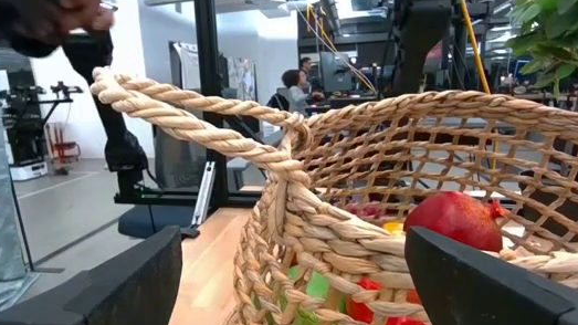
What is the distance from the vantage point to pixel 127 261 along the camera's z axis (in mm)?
75

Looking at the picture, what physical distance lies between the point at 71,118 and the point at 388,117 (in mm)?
5315

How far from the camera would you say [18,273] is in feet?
6.811

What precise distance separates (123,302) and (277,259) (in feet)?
0.516

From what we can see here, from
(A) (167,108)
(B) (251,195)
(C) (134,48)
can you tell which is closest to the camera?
(A) (167,108)

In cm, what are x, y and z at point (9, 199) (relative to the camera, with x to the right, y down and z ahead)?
(-170.9, 22.5, 206.1)

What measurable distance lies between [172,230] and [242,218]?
26.13 inches

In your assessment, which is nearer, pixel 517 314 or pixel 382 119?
pixel 517 314

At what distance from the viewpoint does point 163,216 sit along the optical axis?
0.975 m

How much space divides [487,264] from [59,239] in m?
3.209

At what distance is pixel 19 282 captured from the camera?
200.9 cm

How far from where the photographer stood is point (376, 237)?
0.154 meters

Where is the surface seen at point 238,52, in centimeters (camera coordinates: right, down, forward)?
(-73.7, -157.5, 518.6)

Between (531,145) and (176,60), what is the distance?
5.127 meters

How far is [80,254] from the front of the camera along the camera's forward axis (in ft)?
7.816

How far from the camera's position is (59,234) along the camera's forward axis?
2719 millimetres

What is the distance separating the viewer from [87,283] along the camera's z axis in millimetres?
64

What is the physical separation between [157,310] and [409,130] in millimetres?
346

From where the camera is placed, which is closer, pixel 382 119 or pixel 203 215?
pixel 382 119

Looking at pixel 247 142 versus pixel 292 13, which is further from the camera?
pixel 292 13

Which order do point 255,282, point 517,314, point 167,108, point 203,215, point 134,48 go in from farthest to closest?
point 134,48 > point 203,215 > point 255,282 > point 167,108 > point 517,314

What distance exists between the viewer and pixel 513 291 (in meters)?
0.070

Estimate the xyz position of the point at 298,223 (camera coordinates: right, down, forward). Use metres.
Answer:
(0.005, 0.032, 0.186)
